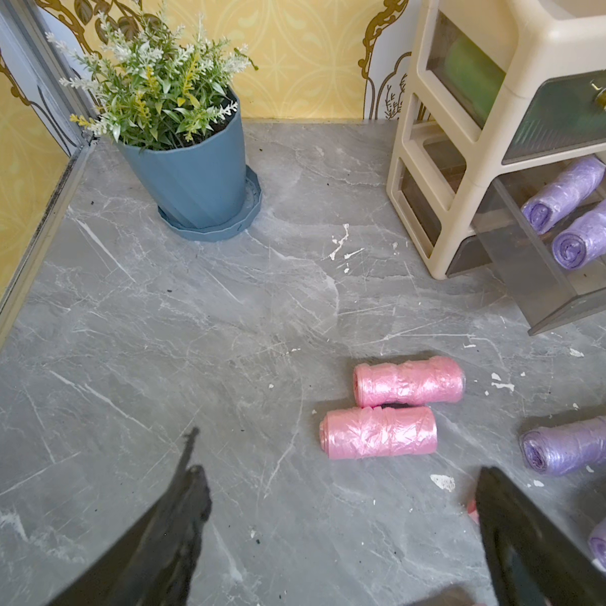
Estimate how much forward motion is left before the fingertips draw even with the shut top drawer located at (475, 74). 0.263 meters
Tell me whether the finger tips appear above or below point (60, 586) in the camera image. Above
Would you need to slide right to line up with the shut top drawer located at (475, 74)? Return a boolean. True
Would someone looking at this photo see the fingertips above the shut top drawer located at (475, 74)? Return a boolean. False
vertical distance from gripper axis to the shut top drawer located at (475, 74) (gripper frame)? 0.113 meters up
